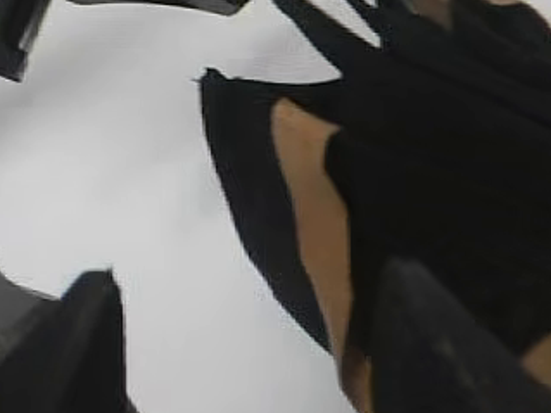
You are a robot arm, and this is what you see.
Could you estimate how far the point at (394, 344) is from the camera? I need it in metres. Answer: About 0.107 metres.
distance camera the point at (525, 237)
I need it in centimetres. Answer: About 26.9 centimetres.
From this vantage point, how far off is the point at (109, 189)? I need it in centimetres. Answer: About 56.2 centimetres.
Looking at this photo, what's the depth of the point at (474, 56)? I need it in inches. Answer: About 11.6 inches.
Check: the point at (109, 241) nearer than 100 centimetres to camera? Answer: Yes.
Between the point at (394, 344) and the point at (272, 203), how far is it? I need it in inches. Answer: About 10.1 inches.
